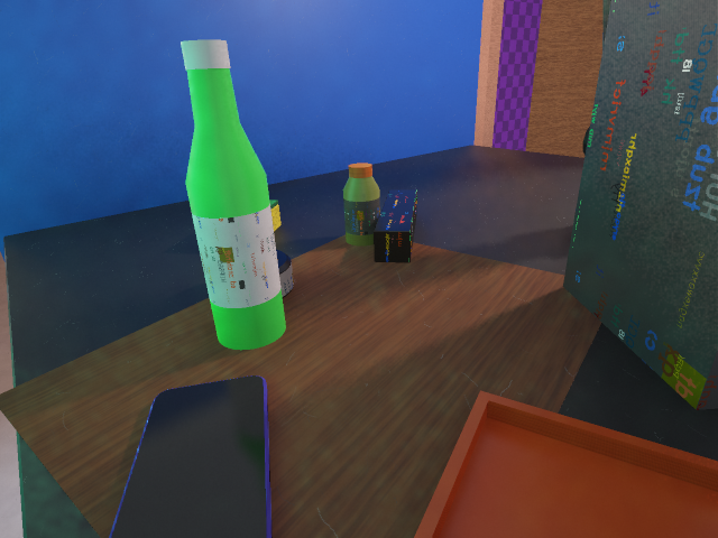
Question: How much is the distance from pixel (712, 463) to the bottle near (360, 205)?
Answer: Roughly 41.2 cm.

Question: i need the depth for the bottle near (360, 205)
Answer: Estimated at 54.7 cm.

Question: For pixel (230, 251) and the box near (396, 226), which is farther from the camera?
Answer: The box near (396, 226) is the more distant one.

